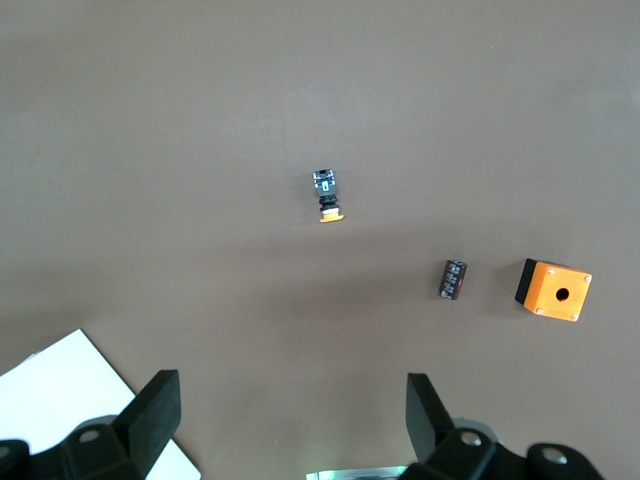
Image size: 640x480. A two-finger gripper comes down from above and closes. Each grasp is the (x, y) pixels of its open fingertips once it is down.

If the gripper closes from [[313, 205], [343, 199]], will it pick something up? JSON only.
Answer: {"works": true}

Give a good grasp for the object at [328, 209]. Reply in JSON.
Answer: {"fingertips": [[312, 196], [342, 191]]}

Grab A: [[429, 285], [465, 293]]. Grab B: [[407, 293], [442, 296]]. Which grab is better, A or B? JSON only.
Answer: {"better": "A", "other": "finger_hits_object"}

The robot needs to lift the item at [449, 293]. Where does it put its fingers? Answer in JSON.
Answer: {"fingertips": [[432, 269], [473, 272]]}

